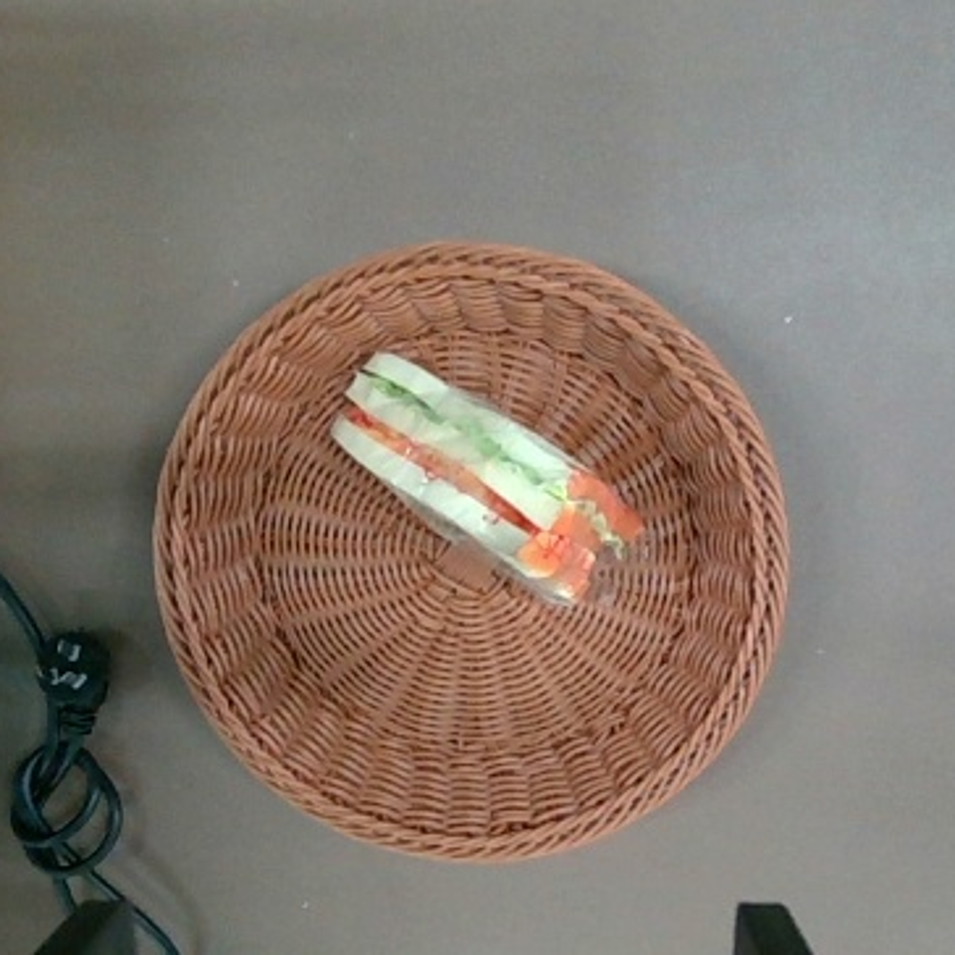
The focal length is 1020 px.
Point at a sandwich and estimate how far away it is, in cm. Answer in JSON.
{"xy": [489, 476], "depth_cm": 40.7}
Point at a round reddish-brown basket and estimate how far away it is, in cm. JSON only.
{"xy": [434, 712], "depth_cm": 53.4}
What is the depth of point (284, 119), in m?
0.47
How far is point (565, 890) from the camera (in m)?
0.57
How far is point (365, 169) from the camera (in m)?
0.47
